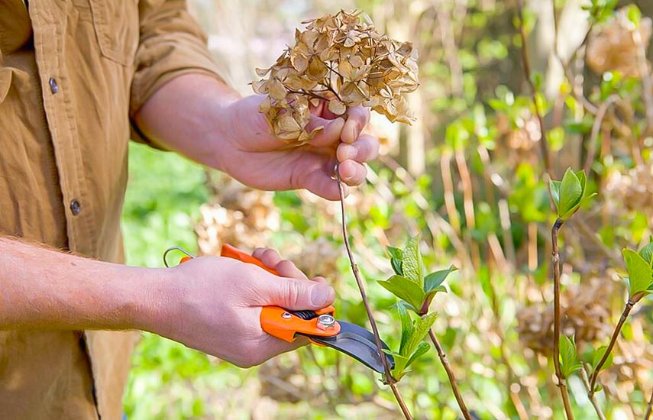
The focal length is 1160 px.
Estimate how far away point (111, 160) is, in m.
1.12
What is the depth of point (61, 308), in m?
0.89
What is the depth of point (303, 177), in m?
1.07
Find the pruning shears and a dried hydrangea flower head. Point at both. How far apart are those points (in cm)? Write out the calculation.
Pruning shears: pixel (310, 321), depth ≈ 90.5 cm
Dried hydrangea flower head: pixel (336, 75), depth ≈ 93.8 cm
Difference in the image plane ≈ 19.7 cm
Depth difference = 93.8 − 90.5 = 3.3 cm
Total distance = √(difference in the image plane² + depth difference²) = √(19.7² + 3.3²) = 20.0 cm
